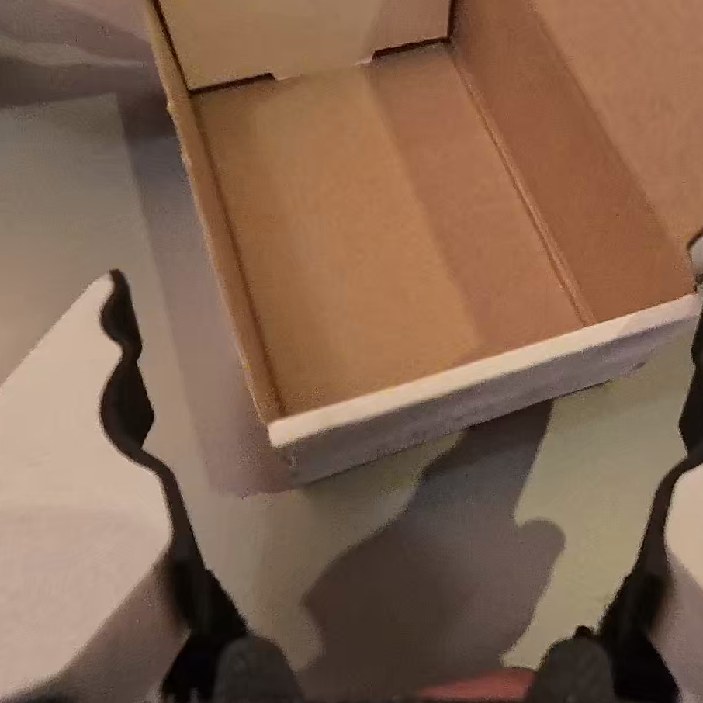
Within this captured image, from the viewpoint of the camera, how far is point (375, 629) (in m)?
0.166

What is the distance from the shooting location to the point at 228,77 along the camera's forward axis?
0.733 feet

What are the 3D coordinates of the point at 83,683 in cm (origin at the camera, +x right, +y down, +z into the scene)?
(-2.5, 3.1, 6.4)

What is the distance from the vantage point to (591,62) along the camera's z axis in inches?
6.19

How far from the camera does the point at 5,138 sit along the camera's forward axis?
223 millimetres

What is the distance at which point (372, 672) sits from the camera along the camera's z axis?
0.533 feet

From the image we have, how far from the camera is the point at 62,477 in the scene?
84 millimetres

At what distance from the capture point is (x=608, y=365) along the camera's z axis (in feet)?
0.528

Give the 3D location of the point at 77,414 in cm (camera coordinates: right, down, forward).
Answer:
(-3.8, 0.9, 9.4)

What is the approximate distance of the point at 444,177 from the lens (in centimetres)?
21.2

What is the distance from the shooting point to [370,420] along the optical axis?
0.432ft
